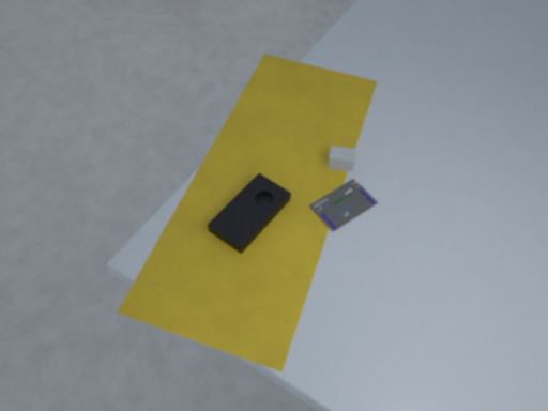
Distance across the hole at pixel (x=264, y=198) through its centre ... 0.026 metres
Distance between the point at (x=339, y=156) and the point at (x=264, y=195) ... 0.126 metres
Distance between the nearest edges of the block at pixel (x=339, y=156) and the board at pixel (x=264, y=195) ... 0.082 metres
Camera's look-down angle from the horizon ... 55 degrees
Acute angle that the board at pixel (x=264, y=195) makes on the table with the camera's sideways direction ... 53 degrees
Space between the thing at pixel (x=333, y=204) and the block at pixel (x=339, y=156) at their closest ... 0.014 metres
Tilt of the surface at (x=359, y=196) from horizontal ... 0 degrees
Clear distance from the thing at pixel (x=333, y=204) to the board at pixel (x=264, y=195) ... 0.028 metres
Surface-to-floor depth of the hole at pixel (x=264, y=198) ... 0.008 metres
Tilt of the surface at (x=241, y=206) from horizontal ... 0 degrees
